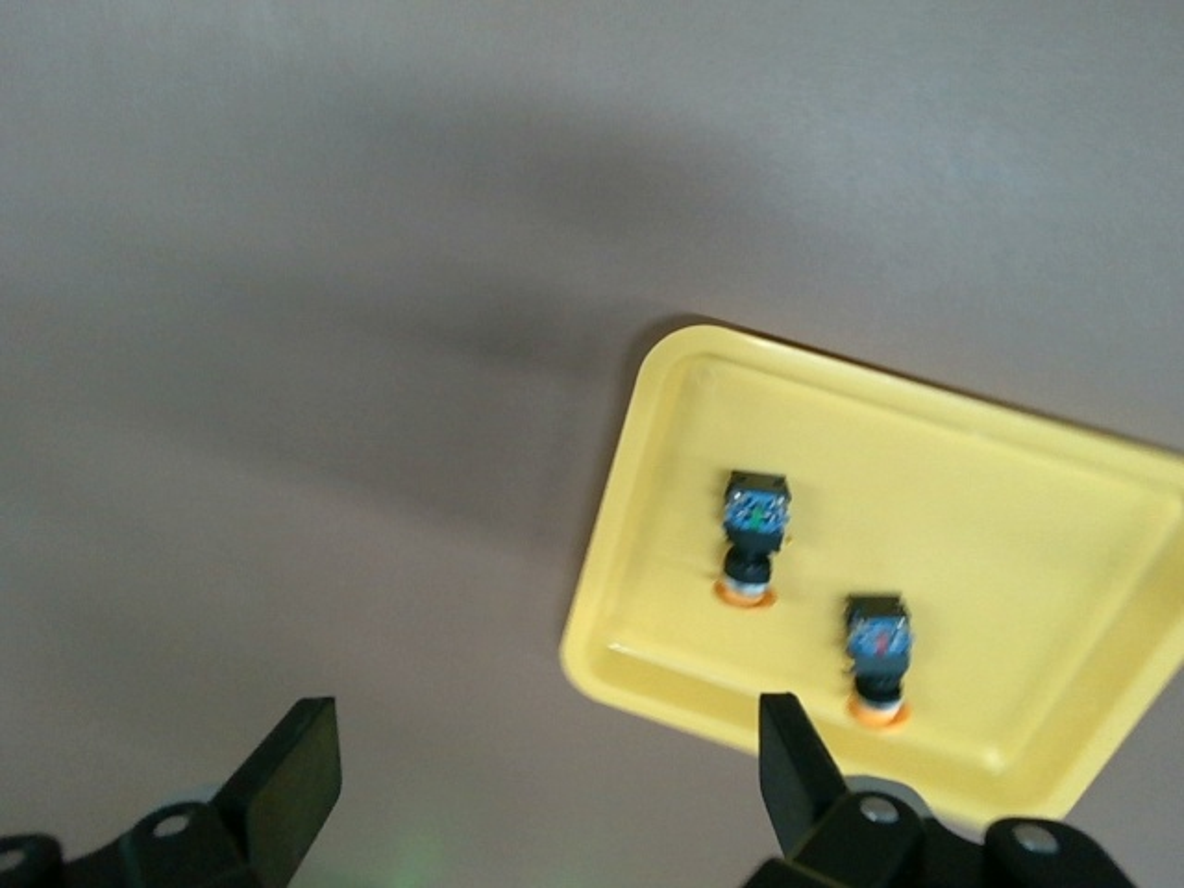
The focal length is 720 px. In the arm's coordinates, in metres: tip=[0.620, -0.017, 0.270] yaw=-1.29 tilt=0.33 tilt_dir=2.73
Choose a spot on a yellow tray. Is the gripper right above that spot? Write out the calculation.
Yellow tray: pixel (1025, 535)
Spot straight below the gripper: (670, 389)
Gap right in the picture ≈ 0.206 m
Gap up in the picture ≈ -0.083 m
Picture right, in the arm's axes = (cos(yaw), sin(yaw)) = (cos(-1.29), sin(-1.29)) = (0.277, -0.961)
Picture up, in the arm's axes = (-sin(yaw), cos(yaw)) = (0.961, 0.277)
Move = gap right × picture right + gap up × picture up = 0.206 × (0.277, -0.961) + (-0.083) × (0.961, 0.277) = (-0.023, -0.221) m
Goal = tip + move = (0.620, -0.017) + (-0.023, -0.221) = (0.597, -0.238) m
Length of the move = √((-0.023)² + (-0.221)²) = 0.222 m
Lined up (within 0.02 m)? 0.222 ≥ 0.02, so no
